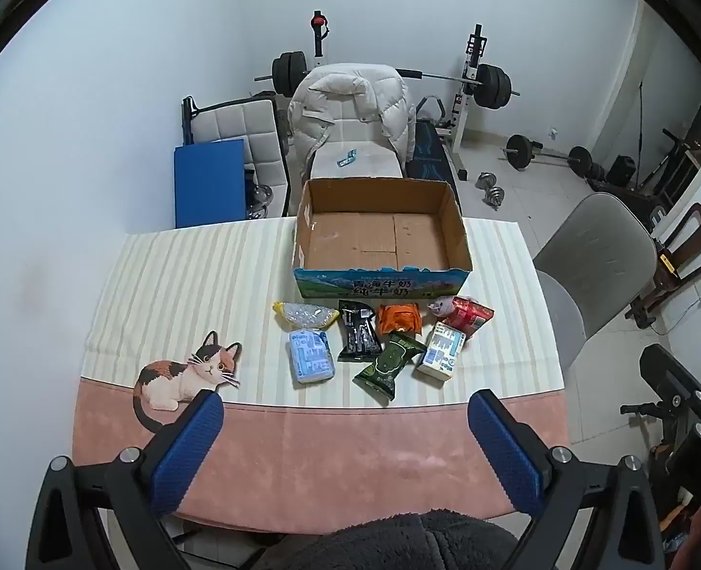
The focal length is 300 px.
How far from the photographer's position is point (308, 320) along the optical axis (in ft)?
1.795

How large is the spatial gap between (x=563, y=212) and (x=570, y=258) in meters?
1.253

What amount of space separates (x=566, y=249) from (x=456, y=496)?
87.5 centimetres

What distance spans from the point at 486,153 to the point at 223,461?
7.938 ft

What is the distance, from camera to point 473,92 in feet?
4.803

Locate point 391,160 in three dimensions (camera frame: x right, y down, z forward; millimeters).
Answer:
(187, -572, 1277)

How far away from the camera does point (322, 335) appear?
1.766 ft

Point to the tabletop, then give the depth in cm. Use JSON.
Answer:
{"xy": [323, 464], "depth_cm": 44.0}

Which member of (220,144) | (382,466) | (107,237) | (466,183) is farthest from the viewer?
(466,183)

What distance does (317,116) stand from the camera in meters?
1.208

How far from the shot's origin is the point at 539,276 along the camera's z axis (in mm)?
947

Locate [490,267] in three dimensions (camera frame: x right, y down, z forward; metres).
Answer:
(0.324, -0.043, 0.637)

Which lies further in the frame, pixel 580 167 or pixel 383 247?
pixel 580 167

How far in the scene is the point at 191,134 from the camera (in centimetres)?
95.0

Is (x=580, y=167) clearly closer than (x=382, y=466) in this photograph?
No

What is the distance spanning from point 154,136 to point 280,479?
1.057m

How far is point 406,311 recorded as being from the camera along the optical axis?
1.739 ft

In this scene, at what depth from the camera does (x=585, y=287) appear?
82.7 centimetres
